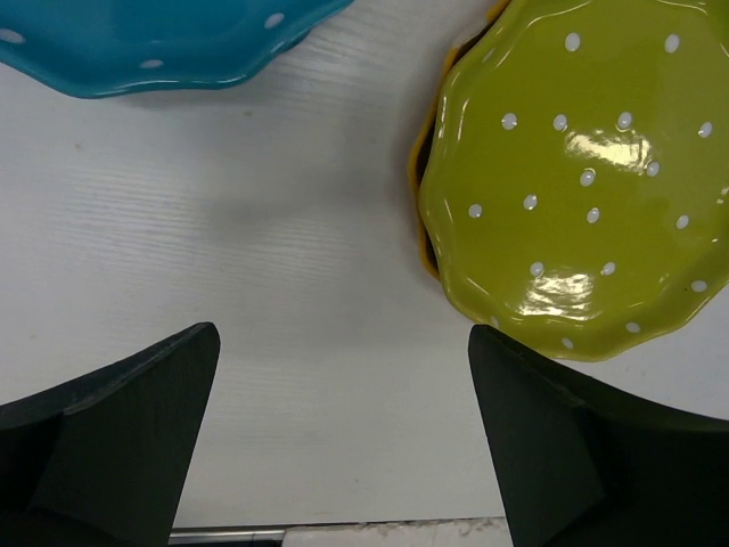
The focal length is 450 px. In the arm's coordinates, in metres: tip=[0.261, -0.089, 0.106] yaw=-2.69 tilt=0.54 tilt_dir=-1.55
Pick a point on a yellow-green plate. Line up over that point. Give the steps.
Yellow-green plate: pixel (581, 171)
Going straight down, the gripper lands at: (306, 246)
Gap right in the picture ≈ 0.131 m
Gap up in the picture ≈ 0.040 m
Picture right, in the arm's axes = (cos(yaw), sin(yaw)) = (cos(-2.69), sin(-2.69)) = (-0.900, -0.436)
Picture up, in the arm's axes = (-sin(yaw), cos(yaw)) = (0.436, -0.900)
Move = gap right × picture right + gap up × picture up = 0.131 × (-0.900, -0.436) + 0.040 × (0.436, -0.900) = (-0.100, -0.093) m
Goal = tip + move = (0.261, -0.089) + (-0.100, -0.093) = (0.161, -0.182) m
Distance to move = √((-0.100)² + (-0.093)²) = 0.137 m
Lined up to begin with (within 0.02 m)? 0.137 ≥ 0.02, so no
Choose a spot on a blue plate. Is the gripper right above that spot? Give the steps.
Blue plate: pixel (148, 46)
Going straight down, the gripper lands at: (306, 246)
Gap right in the picture ≈ -0.057 m
Gap up in the picture ≈ 0.090 m
Picture right, in the arm's axes = (cos(yaw), sin(yaw)) = (cos(-2.69), sin(-2.69)) = (-0.900, -0.436)
Picture up, in the arm's axes = (-sin(yaw), cos(yaw)) = (0.436, -0.900)
Move = gap right × picture right + gap up × picture up = -0.057 × (-0.900, -0.436) + 0.090 × (0.436, -0.900) = (0.091, -0.056) m
Goal = tip + move = (0.261, -0.089) + (0.091, -0.056) = (0.352, -0.145) m
Distance to move = √(0.091² + (-0.056)²) = 0.107 m
Lined up (within 0.02 m)? 0.107 ≥ 0.02, so no
